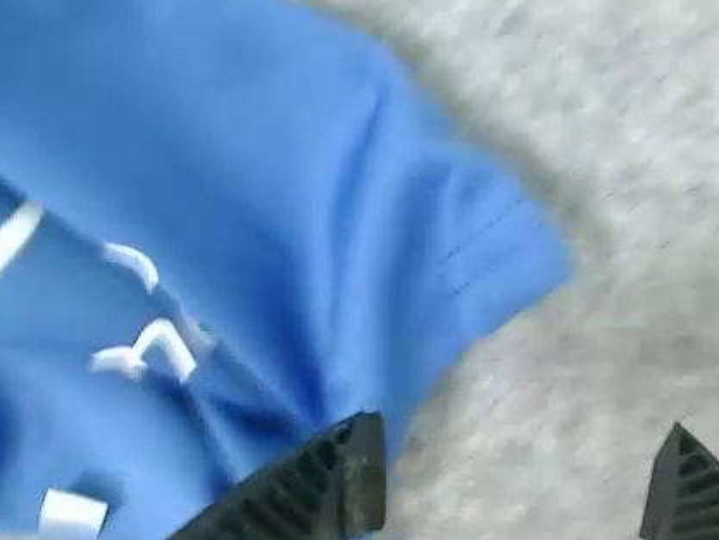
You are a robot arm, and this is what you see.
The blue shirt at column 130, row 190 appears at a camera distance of 0.167 metres.
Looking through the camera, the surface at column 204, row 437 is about 0.177 metres away.
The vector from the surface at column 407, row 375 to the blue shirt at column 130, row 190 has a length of 0.070 metres.
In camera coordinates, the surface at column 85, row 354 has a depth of 0.172 metres.
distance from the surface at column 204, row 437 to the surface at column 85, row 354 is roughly 0.031 metres
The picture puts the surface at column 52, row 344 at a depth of 0.173 metres.
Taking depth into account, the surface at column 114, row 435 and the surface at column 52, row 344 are 0.024 metres apart.
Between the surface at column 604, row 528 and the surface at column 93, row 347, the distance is 0.130 metres.
